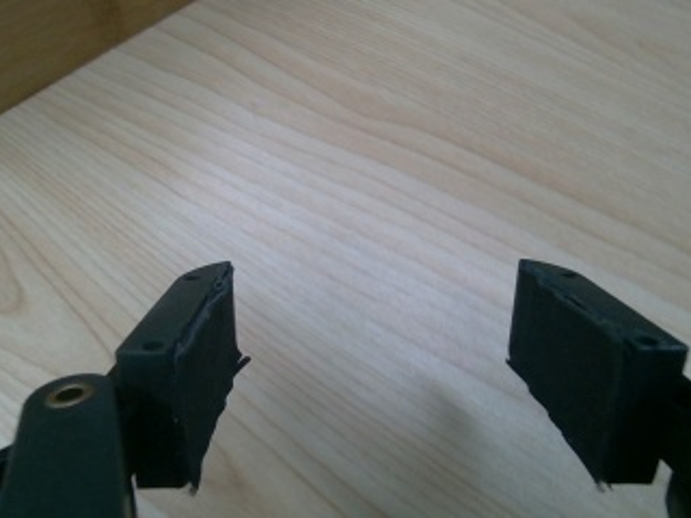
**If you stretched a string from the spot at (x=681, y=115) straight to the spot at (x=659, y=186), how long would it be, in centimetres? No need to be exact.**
Roughly 4 centimetres

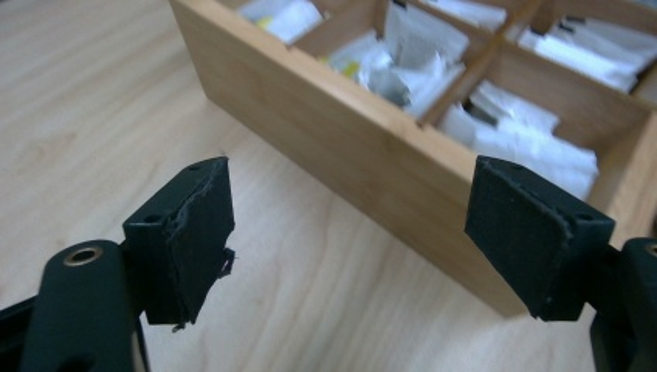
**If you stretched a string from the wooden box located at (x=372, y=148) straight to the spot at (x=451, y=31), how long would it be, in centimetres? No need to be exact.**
Roughly 8 centimetres

